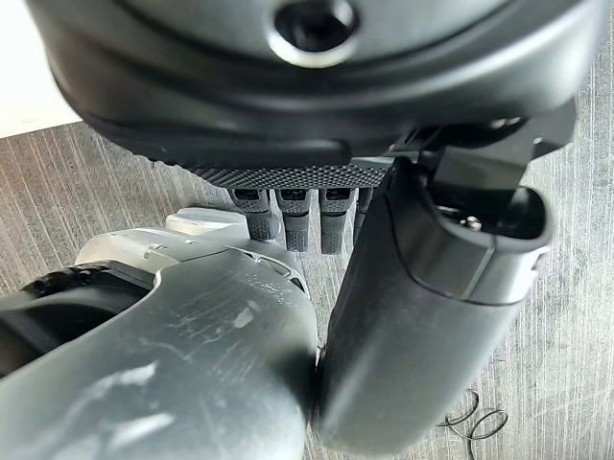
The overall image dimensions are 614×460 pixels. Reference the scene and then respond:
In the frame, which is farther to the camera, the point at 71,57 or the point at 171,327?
the point at 171,327

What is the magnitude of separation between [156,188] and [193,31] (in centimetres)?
69.7

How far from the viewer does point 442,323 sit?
67mm

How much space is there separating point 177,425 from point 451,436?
1121 mm

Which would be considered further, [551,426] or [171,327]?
[551,426]

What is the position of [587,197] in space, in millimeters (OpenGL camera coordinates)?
(715, 117, -776)

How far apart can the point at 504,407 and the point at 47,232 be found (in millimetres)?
1343

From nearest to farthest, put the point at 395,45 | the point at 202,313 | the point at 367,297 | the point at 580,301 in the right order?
the point at 395,45
the point at 367,297
the point at 202,313
the point at 580,301

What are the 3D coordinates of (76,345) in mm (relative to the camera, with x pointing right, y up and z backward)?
(-56, -24, -67)

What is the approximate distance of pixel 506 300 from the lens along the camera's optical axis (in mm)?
62

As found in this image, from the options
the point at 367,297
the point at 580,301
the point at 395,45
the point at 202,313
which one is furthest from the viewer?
the point at 580,301

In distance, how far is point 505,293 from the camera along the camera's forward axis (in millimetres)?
62

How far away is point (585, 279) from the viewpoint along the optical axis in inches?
33.61

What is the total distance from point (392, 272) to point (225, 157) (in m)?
0.046

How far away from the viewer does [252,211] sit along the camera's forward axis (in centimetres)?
15.1

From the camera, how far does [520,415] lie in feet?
3.158

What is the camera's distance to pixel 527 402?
0.951 m

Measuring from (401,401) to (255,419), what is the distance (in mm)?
41

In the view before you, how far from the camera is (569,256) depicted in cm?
81.7

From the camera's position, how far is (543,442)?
1029mm

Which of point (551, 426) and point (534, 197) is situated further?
point (551, 426)

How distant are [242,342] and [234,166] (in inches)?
2.25

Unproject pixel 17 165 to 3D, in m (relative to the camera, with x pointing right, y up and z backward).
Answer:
(-0.624, 0.158, -0.597)
